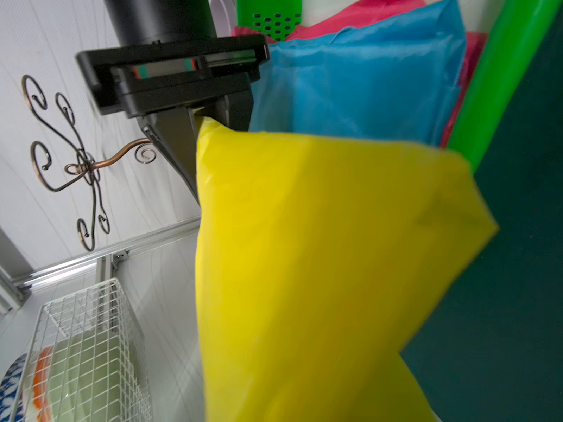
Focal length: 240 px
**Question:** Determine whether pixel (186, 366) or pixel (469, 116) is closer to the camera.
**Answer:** pixel (469, 116)

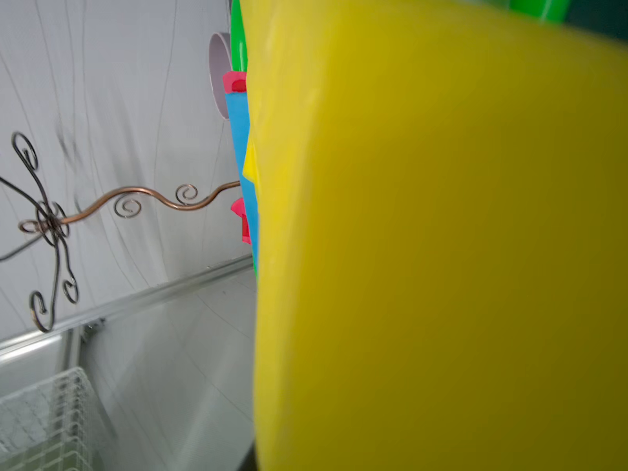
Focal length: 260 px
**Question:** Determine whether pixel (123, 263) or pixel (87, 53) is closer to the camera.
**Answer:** pixel (87, 53)

